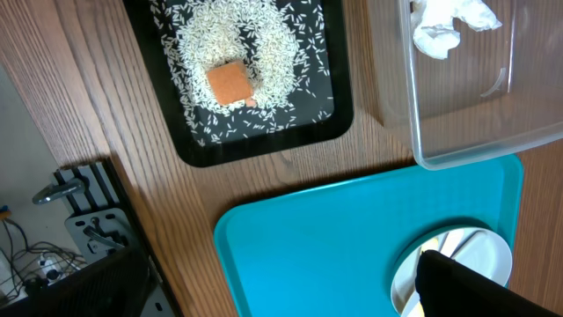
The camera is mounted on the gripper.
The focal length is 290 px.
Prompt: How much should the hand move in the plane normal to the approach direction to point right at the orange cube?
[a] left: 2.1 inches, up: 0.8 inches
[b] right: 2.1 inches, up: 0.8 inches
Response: a

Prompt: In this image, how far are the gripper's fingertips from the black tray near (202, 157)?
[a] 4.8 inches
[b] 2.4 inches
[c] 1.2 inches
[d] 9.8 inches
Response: d

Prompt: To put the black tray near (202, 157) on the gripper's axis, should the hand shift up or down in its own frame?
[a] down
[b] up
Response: a

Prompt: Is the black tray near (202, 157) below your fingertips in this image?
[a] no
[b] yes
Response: a

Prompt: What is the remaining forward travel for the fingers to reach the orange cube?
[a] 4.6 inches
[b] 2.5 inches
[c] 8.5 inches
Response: c

